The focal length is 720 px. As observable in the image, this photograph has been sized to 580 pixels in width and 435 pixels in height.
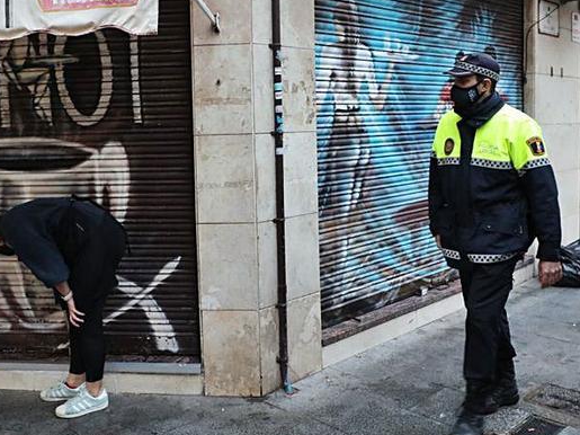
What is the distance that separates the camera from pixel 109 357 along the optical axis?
4848 mm

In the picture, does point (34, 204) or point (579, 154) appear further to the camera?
point (579, 154)

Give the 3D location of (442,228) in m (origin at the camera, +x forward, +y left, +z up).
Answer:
(4.05, -0.85, -0.06)

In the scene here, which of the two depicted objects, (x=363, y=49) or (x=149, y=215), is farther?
(x=363, y=49)

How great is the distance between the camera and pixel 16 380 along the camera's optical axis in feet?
15.7

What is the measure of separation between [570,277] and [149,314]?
14.8 feet

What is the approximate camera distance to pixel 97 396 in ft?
14.5

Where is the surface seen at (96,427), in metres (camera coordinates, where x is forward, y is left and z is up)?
(4.19, 1.12, -1.21)

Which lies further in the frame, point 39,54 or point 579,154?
point 579,154

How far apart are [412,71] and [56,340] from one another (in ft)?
12.0

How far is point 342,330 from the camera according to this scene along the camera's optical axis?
535 cm

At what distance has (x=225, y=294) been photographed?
15.0 ft

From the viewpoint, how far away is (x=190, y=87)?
14.9 feet

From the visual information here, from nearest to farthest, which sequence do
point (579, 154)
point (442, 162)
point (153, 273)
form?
point (442, 162) → point (153, 273) → point (579, 154)

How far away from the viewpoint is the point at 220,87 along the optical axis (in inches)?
172

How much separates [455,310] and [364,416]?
99.5 inches

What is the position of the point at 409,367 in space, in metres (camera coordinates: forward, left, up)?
(5.12, -0.83, -1.04)

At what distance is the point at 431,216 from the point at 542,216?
0.60 meters

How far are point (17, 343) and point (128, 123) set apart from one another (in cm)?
173

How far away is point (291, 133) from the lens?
4.69 meters

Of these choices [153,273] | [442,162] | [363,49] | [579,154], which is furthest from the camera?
[579,154]

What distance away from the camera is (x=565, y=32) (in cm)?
833

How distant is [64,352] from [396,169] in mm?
3073
